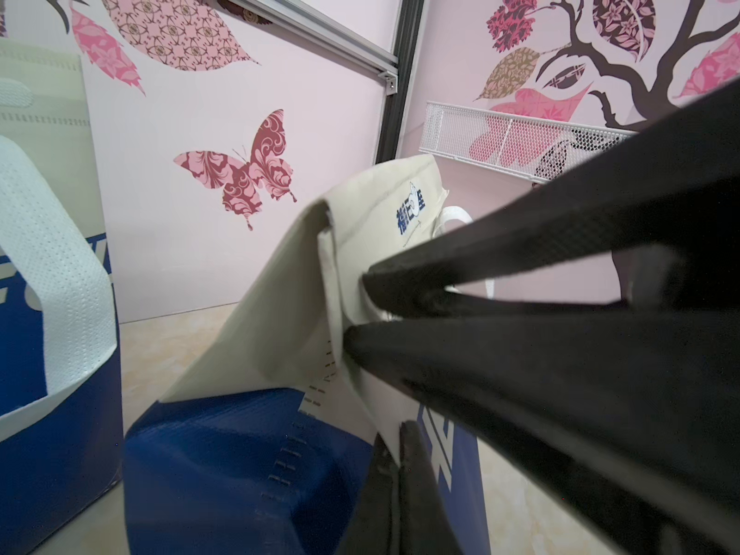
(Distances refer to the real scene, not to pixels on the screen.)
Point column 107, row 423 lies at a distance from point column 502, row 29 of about 66.1 cm.
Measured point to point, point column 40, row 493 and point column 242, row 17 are 50.6 cm apart.
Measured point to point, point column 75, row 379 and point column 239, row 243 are 40.4 cm apart.
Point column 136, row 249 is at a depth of 45.0 cm.
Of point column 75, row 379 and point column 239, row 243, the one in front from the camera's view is point column 75, row 379.
